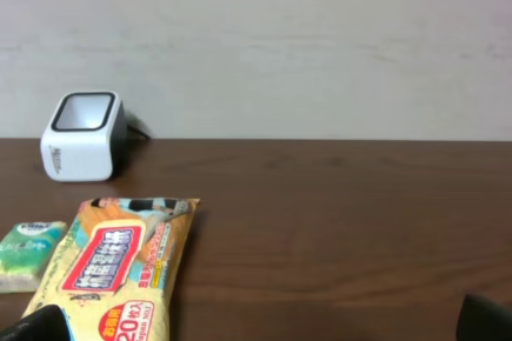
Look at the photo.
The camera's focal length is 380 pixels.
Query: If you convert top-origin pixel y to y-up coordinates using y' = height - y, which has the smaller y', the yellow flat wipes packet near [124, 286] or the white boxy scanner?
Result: the yellow flat wipes packet
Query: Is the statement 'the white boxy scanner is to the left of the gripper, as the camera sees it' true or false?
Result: true
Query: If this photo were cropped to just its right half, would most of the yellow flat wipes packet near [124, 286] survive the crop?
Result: no
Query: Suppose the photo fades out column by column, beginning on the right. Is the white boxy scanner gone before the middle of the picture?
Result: no
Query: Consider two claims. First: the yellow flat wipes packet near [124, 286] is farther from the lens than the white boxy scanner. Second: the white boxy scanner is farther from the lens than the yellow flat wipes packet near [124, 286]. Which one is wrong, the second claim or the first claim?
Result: the first claim
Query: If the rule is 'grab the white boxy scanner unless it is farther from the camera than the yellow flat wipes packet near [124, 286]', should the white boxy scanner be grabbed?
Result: no
